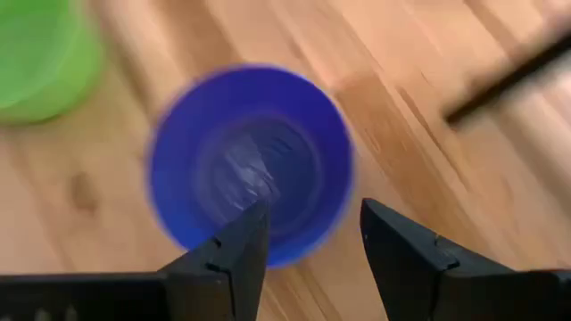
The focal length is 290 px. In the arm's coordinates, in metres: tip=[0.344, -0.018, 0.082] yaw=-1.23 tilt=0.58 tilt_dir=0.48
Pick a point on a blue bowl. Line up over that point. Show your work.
Blue bowl: pixel (252, 143)
Spot straight below the gripper: (318, 216)
Offset right in the image ≈ -0.045 m
Offset up in the image ≈ 0.052 m
Image right, in the arm's axes = (cos(yaw), sin(yaw)) = (cos(-1.23), sin(-1.23)) = (0.334, -0.942)
Image up, in the arm's axes = (-sin(yaw), cos(yaw)) = (0.942, 0.334)
Move = offset right · image right + offset up · image up = -0.045 · (0.334, -0.942) + 0.052 · (0.942, 0.334) = (0.034, 0.060) m
Target = tip + move = (0.344, -0.018) + (0.034, 0.060) = (0.378, 0.042) m
Length of the move = √(0.034² + 0.060²) = 0.069 m
Already lined up (within 0.02 m)? 0.069 ≥ 0.02, so no
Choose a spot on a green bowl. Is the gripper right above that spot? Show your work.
Green bowl: pixel (50, 45)
Spot straight below the gripper: (318, 216)
Offset right in the image ≈ -0.212 m
Offset up in the image ≈ 0.133 m
Image right, in the arm's axes = (cos(yaw), sin(yaw)) = (cos(-1.23), sin(-1.23)) = (0.334, -0.942)
Image up, in the arm's axes = (-sin(yaw), cos(yaw)) = (0.942, 0.334)
Move = offset right · image right + offset up · image up = -0.212 · (0.334, -0.942) + 0.133 · (0.942, 0.334) = (0.054, 0.244) m
Target = tip + move = (0.344, -0.018) + (0.054, 0.244) = (0.398, 0.226) m
Length of the move = √(0.054² + 0.244²) = 0.250 m
Lined up (within 0.02 m)? 0.250 ≥ 0.02, so no
